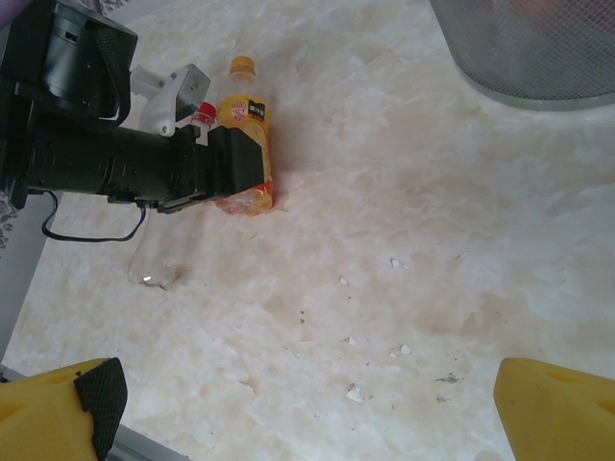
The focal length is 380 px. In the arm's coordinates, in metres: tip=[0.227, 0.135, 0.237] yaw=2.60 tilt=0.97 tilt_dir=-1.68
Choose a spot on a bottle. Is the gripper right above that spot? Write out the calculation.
Bottle: pixel (242, 106)
Going straight down, the gripper lands at: (470, 384)
Error right in the picture ≈ -0.183 m
Error up in the picture ≈ 0.289 m
Picture right, in the arm's axes = (cos(yaw), sin(yaw)) = (cos(2.60), sin(2.60)) = (-0.857, 0.516)
Picture up, in the arm's axes = (-sin(yaw), cos(yaw)) = (-0.516, -0.857)
Move = error right · picture right + error up · picture up = -0.183 · (-0.857, 0.516) + 0.289 · (-0.516, -0.857) = (0.008, -0.342) m
New position = tip + move = (0.227, 0.135) + (0.008, -0.342) = (0.235, -0.207) m
Distance to move = √(0.008² + (-0.342)²) = 0.342 m
Lined up (within 0.02 m)? 0.342 ≥ 0.02, so no
